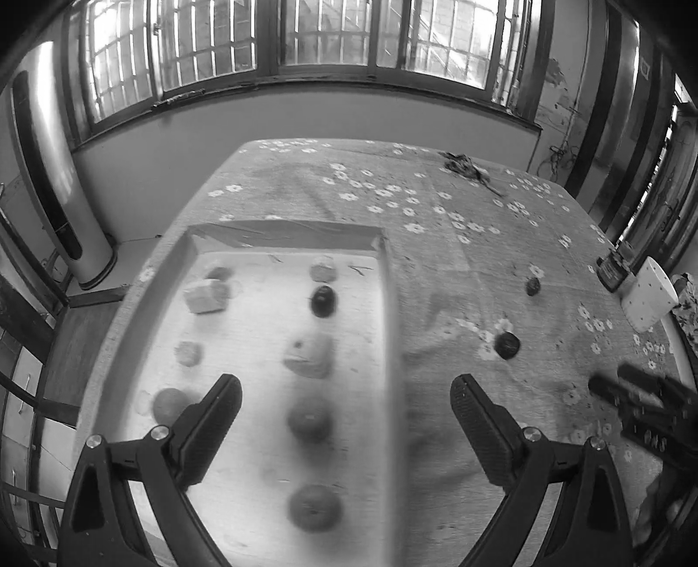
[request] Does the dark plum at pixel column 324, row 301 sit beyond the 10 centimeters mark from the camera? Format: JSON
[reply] {"answer": true}
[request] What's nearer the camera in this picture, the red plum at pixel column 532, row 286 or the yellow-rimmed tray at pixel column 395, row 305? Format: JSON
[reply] {"answer": "yellow-rimmed tray"}
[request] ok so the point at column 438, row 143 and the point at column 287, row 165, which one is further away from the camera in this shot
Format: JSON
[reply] {"answer": "point at column 438, row 143"}
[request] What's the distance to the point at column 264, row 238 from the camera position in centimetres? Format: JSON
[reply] {"answer_cm": 28.2}
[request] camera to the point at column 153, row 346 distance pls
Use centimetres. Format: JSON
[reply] {"answer_cm": 20.8}
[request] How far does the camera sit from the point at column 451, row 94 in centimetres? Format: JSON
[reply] {"answer_cm": 91.4}
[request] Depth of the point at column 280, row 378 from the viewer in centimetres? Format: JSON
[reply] {"answer_cm": 20.3}
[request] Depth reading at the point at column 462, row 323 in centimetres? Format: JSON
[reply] {"answer_cm": 24.1}
